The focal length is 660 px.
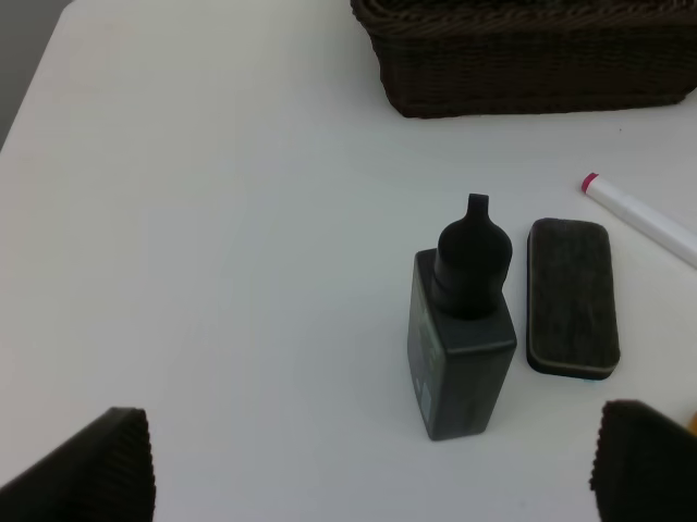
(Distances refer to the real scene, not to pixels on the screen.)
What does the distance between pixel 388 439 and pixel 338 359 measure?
0.059 m

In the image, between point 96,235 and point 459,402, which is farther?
point 96,235

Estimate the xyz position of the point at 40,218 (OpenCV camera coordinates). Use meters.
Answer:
(-0.221, -0.029, 0.483)

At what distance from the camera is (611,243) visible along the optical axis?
458 millimetres

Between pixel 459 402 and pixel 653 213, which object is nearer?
pixel 459 402

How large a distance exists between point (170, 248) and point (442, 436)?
22.7cm

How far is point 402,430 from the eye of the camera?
384 millimetres

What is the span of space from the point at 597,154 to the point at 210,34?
35.3 cm

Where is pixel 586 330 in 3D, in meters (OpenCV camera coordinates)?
(0.141, 0.042, 0.395)

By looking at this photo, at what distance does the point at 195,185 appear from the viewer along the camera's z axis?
499 mm

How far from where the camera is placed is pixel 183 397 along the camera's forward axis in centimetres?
39.9

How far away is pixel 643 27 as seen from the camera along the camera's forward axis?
1.500 ft

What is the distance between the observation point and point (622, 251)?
453mm

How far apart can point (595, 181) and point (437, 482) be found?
0.245m

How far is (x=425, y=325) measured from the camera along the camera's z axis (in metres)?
0.323

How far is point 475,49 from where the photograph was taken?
0.472 meters

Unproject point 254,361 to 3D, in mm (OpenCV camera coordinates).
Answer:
(-58, 64, 412)

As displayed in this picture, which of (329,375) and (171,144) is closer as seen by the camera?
(329,375)

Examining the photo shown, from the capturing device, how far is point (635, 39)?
47.2 cm

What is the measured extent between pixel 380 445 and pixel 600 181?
247 millimetres

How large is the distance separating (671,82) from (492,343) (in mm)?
329
